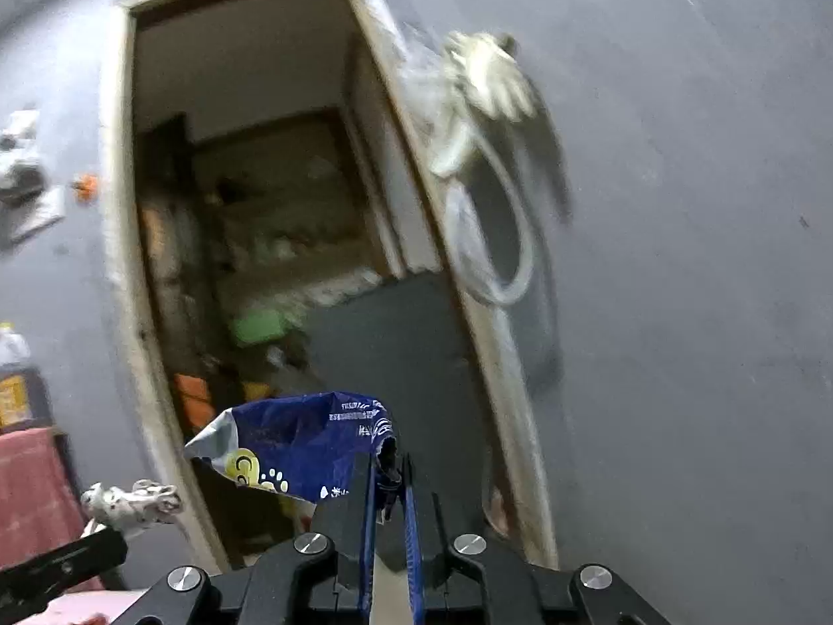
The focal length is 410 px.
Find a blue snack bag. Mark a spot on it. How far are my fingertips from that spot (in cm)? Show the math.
Where the fingertips would meet: pixel (385, 472), depth ≈ 12.9 cm
Blue snack bag: pixel (295, 447), depth ≈ 16.0 cm
Forward = object depth - fingertip depth = 16.0 - 12.9 = 3.1 cm
Right of the fingertips ≈ -3.6 cm
Down from the fingertips ≈ -0.1 cm
Straight-line distance = √(forward² + right² + down²) = √(3.1² + (-3.6)² + (-0.1)²) = 4.8 cm
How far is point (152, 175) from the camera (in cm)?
150.7
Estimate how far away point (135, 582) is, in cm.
69.3
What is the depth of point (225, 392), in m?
1.538
